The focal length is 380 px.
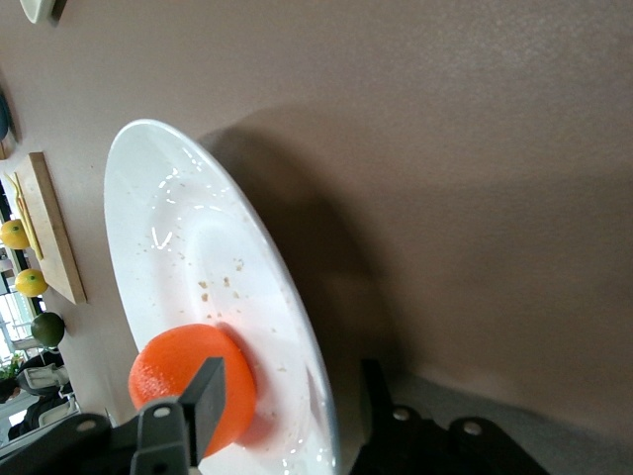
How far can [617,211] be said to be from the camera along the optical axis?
0.084 meters

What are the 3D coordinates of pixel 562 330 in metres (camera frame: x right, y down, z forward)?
(0.063, 0.024, 0.098)

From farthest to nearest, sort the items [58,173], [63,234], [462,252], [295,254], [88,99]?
[63,234], [58,173], [88,99], [295,254], [462,252]

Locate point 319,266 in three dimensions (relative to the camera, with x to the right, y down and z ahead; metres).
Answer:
(0.000, 0.012, 0.161)

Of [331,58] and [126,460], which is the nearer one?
[126,460]

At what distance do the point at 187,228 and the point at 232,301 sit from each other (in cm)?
5.3

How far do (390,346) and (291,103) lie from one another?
0.332ft

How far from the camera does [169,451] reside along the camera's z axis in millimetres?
91

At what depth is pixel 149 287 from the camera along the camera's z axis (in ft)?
0.884

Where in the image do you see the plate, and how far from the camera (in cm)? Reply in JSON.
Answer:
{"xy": [189, 248], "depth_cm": 23.9}

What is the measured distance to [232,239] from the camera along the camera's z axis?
0.195m

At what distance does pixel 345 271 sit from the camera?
151 millimetres

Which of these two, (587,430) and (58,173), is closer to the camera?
(587,430)

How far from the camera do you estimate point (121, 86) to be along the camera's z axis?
271 millimetres

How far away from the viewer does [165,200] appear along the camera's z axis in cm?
22.2

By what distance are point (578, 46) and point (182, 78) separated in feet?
0.608

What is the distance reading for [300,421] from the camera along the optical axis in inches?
7.39

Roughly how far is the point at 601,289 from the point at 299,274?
11.2 cm
